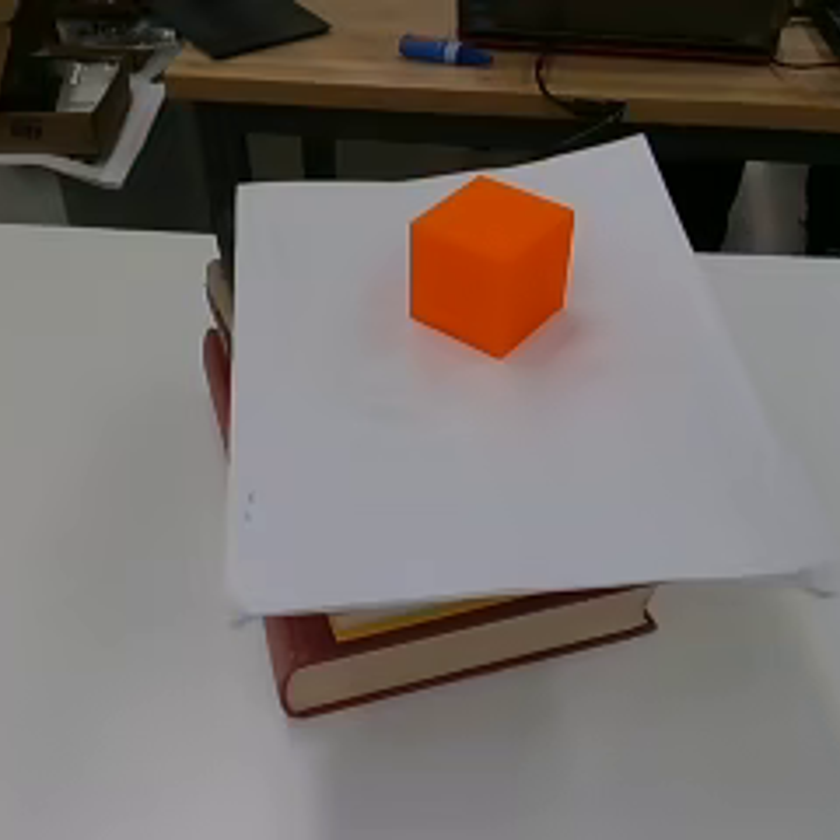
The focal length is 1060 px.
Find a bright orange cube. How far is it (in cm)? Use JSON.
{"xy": [488, 260], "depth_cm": 42.8}
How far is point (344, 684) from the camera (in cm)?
46.7
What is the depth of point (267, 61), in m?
1.306
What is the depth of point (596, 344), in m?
0.459
